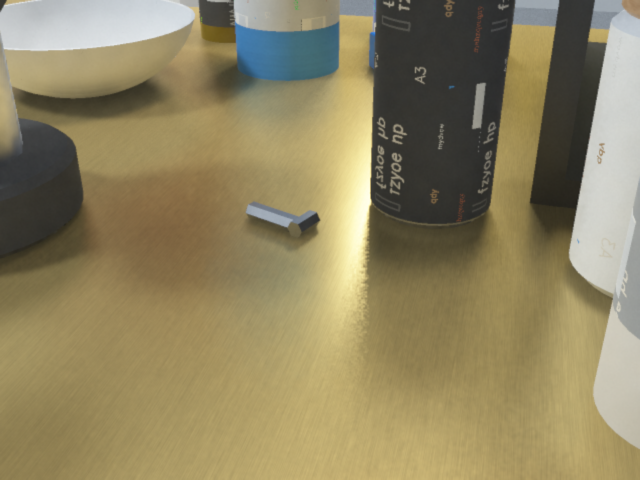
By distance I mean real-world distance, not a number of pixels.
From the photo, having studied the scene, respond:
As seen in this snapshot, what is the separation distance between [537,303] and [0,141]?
268 millimetres

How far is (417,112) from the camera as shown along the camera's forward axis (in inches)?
14.34

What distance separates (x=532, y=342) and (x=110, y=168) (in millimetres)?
279

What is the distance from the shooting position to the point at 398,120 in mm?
372

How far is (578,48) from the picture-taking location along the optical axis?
37.7 cm

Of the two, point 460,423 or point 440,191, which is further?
point 440,191

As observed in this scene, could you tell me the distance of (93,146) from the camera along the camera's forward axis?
1.631 ft

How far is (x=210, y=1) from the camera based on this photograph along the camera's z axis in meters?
0.71

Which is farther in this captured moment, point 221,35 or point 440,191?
point 221,35

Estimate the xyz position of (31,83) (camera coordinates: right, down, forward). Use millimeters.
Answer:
(-206, -112, 544)

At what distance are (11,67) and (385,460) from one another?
41.2 centimetres

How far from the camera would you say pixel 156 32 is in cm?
65.6

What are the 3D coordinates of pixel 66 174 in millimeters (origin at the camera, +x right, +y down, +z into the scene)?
(-130, -34, 390)

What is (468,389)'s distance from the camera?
285mm

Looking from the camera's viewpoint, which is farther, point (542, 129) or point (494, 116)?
point (542, 129)

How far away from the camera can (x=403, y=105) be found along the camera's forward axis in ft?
1.20

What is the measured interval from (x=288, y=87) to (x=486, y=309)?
12.93 inches
